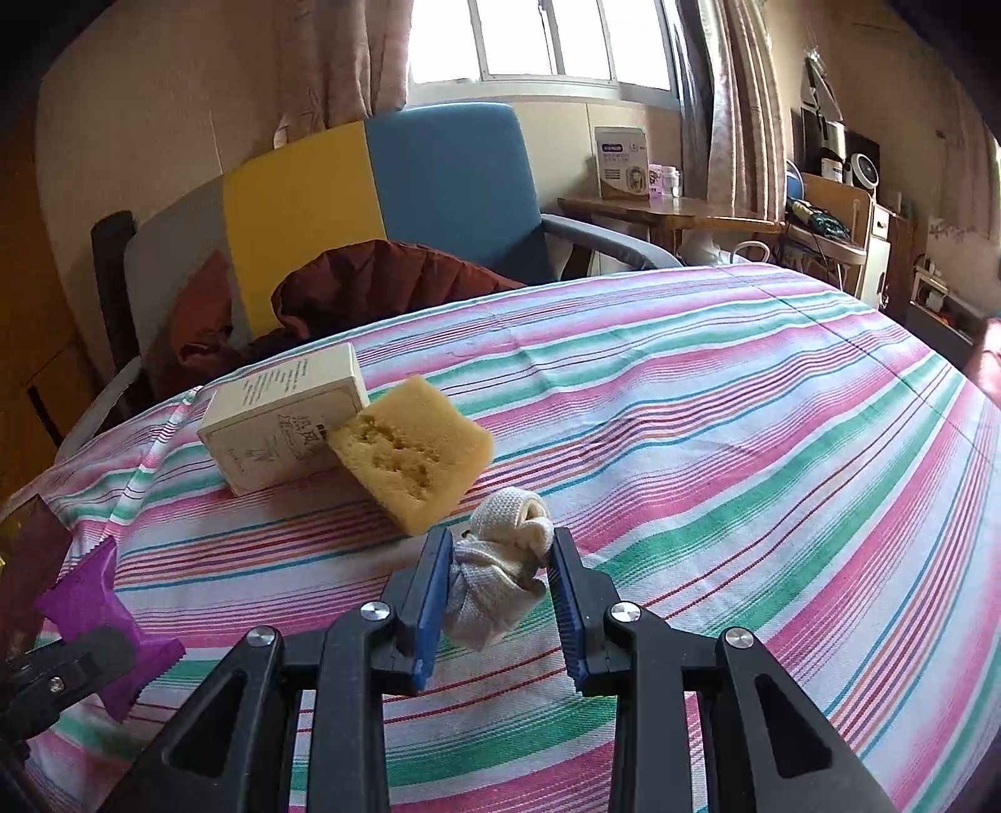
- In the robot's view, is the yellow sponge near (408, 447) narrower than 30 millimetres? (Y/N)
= N
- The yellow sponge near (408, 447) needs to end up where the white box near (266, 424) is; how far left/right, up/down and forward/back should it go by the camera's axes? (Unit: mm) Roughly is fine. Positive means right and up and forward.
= [-81, 11, 7]
